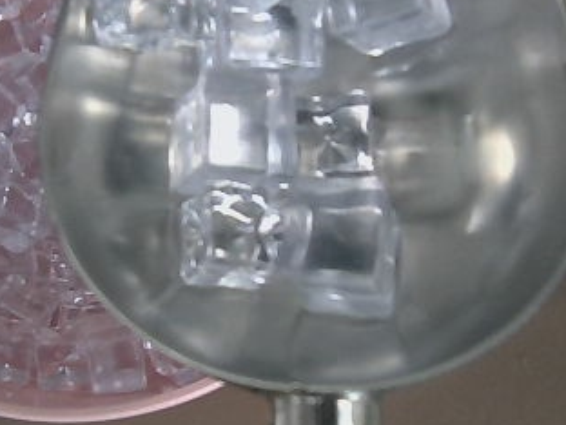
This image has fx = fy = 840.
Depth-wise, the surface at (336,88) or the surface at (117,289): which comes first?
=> surface at (117,289)
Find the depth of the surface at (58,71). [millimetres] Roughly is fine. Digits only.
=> 160
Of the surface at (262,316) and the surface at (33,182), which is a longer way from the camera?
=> surface at (33,182)
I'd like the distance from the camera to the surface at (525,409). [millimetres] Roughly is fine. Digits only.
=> 329
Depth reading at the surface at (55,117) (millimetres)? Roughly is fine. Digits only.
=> 158
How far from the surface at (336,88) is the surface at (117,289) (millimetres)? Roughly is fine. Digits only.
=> 59
